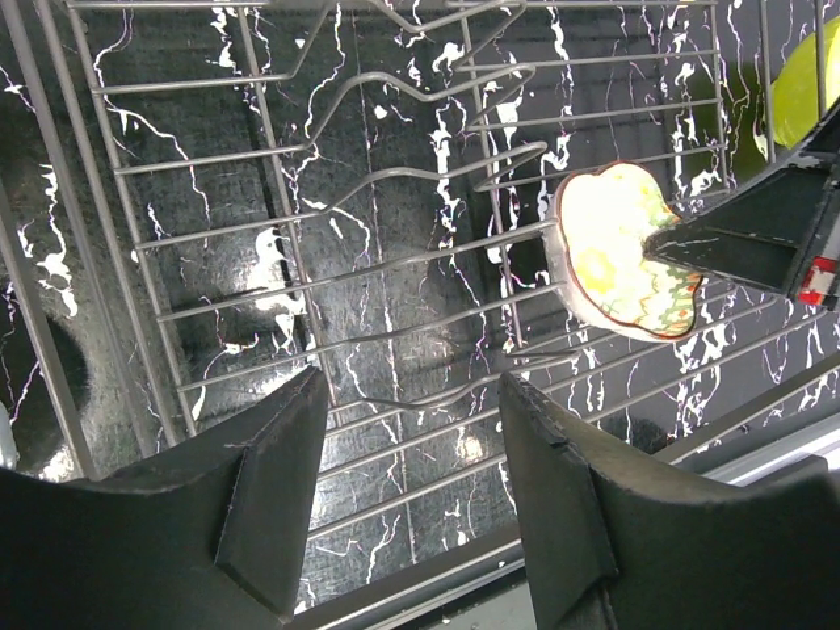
Operator: Side offset from my fingertips to the patterned bowl seen at (x=624, y=250)? [cm] Positive means left.
Robot: -10.7
Operator: Would the hand remain short of the patterned bowl seen at (x=624, y=250) following a 30 cm forward move along its axis? Yes or no?
Robot: no
